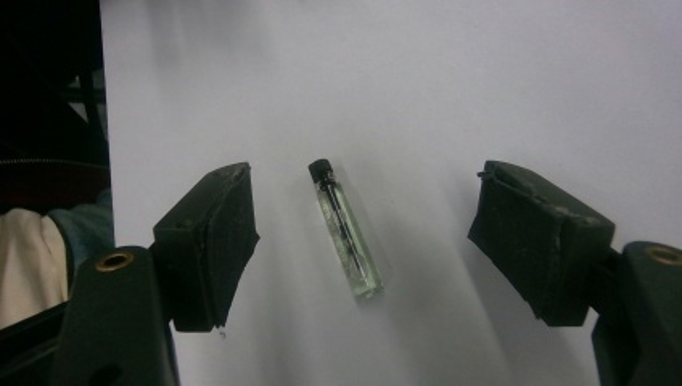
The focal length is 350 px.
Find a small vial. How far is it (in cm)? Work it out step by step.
Pixel: (359, 266)
Edges: (314, 163), (371, 295)
Apparent span = sqrt((371 - 314)**2 + (295 - 163)**2) = 144 px
Physical span ~ 5.1 cm
Depth = focal length * physical span / apparent span = 350 * 5.1 / 144 = 12.4 cm
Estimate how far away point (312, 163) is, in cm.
13.3
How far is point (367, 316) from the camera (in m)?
0.114
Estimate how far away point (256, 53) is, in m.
0.173
